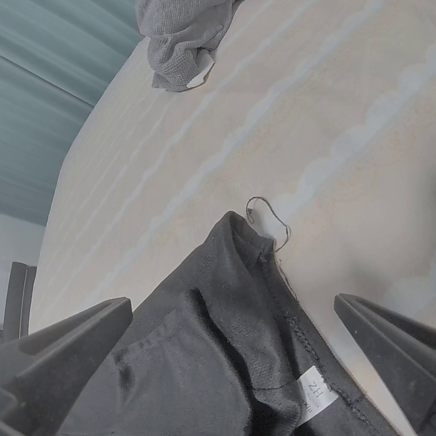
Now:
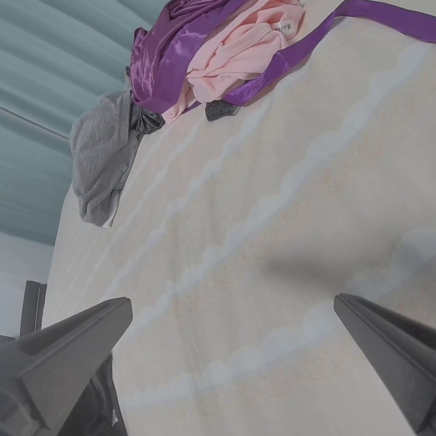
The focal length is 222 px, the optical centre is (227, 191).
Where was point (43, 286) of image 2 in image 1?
[31, 268]
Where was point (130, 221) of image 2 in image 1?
[270, 41]
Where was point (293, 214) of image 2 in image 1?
out of view
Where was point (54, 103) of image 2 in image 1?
[61, 55]
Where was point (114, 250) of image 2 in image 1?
[230, 88]
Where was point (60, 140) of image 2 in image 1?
[62, 98]
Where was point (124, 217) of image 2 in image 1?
[246, 50]
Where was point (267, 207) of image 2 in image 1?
out of view
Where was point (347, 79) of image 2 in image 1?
out of view
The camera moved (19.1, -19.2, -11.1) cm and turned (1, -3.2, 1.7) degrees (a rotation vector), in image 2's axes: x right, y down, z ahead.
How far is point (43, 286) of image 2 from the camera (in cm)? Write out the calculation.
In image 1: (31, 268)
Lens distortion: too large to triangulate
Depth: about 189.8 cm
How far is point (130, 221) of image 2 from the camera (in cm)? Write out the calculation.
In image 1: (270, 41)
Lens distortion: too large to triangulate
Depth: about 30.8 cm
